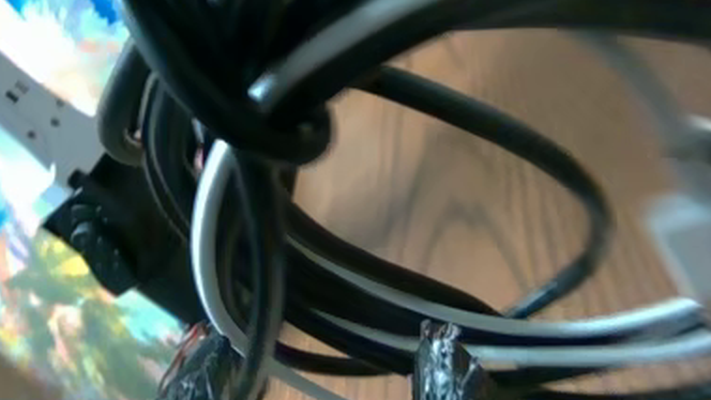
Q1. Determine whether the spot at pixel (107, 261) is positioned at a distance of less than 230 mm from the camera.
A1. no

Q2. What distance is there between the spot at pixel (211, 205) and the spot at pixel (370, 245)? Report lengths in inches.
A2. Around 13.2 in.

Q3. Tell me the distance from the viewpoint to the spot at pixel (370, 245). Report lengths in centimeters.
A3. That's 41.8 cm.

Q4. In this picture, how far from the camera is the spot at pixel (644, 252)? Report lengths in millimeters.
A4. Looks like 261 mm.

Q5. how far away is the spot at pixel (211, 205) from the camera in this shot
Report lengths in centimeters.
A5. Maybe 8.7 cm.

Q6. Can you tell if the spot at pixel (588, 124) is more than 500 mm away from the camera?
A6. no

